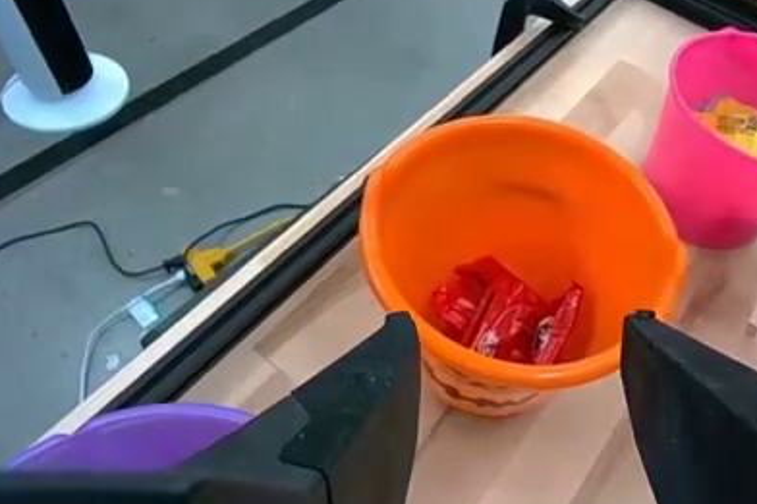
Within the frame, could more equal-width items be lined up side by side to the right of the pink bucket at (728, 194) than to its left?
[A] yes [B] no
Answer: [B] no
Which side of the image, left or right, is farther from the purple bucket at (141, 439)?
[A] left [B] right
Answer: [B] right
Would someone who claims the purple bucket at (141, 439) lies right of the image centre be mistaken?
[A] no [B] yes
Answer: [B] yes
